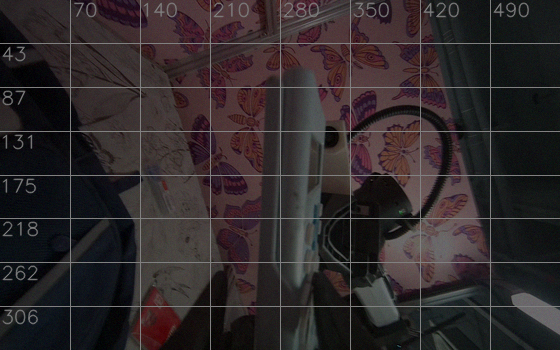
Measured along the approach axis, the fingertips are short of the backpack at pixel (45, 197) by 0.086 metres.
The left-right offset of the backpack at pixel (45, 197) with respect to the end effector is 0.205 metres left.
